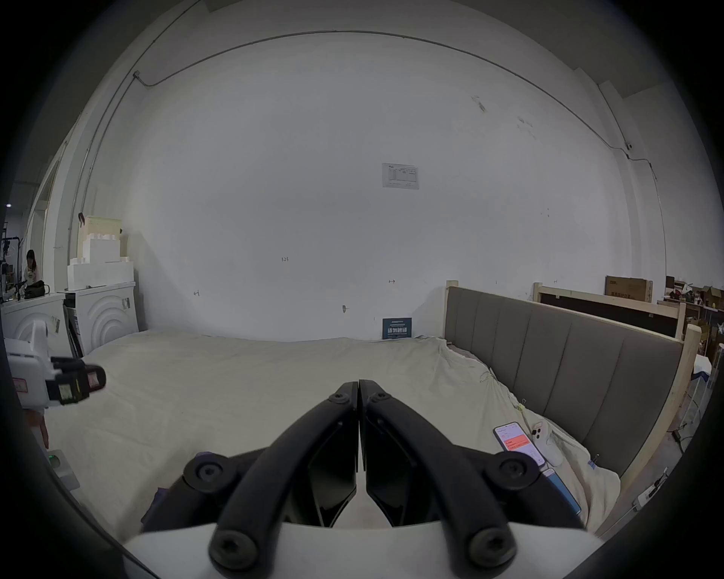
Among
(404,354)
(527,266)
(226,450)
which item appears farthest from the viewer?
(527,266)

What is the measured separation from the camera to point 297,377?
0.73 m

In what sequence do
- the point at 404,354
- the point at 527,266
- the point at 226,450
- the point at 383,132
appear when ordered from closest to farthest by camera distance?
1. the point at 226,450
2. the point at 404,354
3. the point at 383,132
4. the point at 527,266

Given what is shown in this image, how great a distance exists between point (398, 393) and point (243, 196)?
1.33 m

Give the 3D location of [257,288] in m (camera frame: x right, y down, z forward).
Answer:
(-0.618, -0.007, 1.165)

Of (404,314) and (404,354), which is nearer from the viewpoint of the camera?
(404,354)

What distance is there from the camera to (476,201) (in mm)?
1206

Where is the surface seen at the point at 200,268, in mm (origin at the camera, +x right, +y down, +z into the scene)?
(-1046, -141, 1121)

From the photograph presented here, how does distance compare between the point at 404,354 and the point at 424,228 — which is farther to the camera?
the point at 424,228

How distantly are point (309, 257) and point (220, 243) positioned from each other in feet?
1.96

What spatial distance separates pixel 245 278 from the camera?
115.3 cm

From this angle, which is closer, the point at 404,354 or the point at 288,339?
the point at 404,354

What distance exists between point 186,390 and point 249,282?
755 millimetres

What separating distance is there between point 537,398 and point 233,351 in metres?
1.24

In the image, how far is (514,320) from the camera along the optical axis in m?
0.59

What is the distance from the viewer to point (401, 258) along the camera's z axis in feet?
3.97

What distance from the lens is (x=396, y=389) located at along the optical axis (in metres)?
0.66

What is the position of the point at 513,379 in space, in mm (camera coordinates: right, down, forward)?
(493, 291, 547)

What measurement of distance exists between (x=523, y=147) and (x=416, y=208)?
1.22m

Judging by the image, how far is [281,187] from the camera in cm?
111.7

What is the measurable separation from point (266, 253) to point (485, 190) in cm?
147.2

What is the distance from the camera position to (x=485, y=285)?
4.158 ft

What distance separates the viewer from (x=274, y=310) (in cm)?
118.4
